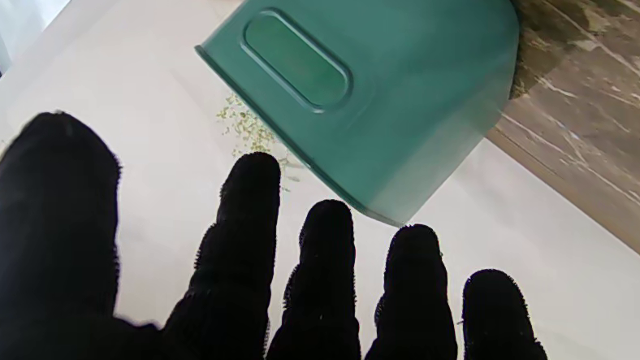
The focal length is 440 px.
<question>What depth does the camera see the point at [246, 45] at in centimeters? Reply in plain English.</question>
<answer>25.9 centimeters, roughly.</answer>
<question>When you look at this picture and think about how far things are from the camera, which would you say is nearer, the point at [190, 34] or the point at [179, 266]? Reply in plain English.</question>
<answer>The point at [179, 266] is nearer the lens.</answer>
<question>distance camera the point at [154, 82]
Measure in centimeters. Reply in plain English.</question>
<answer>Approximately 86.4 centimeters.</answer>
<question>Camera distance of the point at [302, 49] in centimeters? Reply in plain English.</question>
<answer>I'd say 25.0 centimeters.</answer>
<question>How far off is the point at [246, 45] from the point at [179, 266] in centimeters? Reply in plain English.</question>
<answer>Looks like 56.2 centimeters.</answer>
